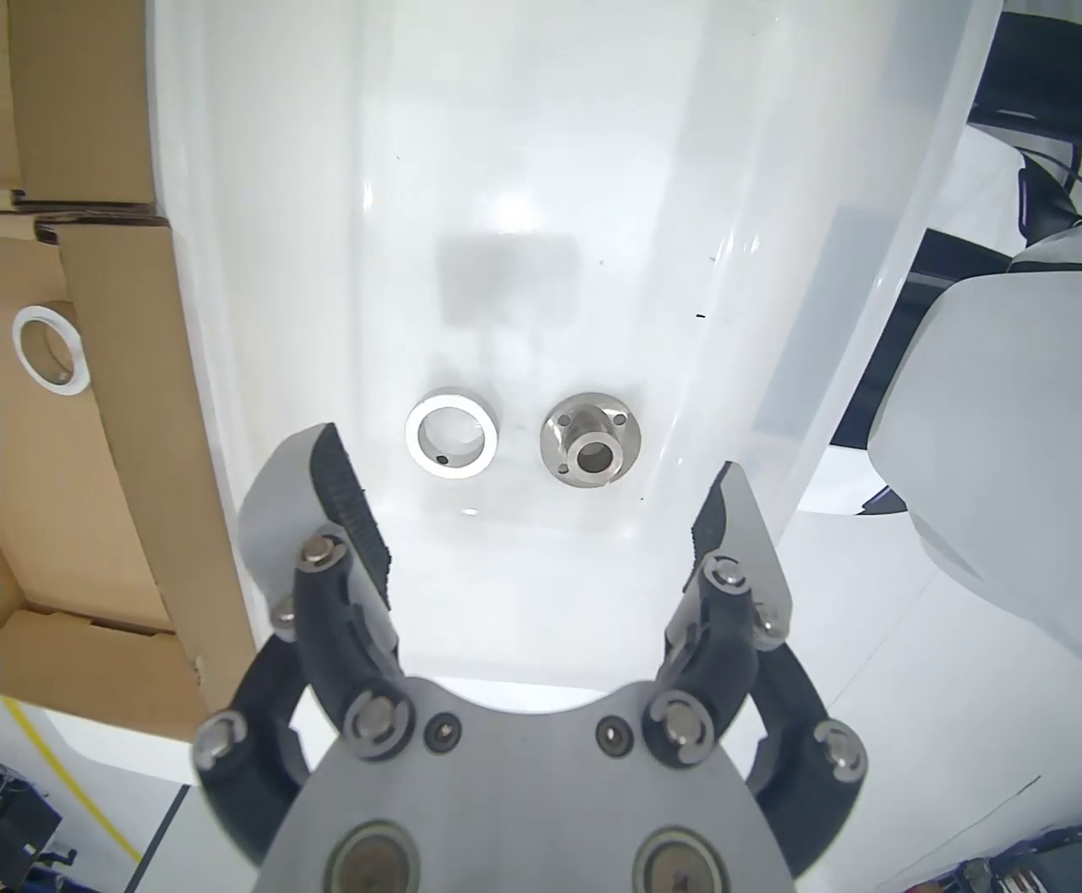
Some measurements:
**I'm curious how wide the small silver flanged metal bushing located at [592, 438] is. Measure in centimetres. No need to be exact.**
Approximately 5 centimetres.

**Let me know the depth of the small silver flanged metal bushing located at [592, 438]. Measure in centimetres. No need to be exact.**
Approximately 21 centimetres.

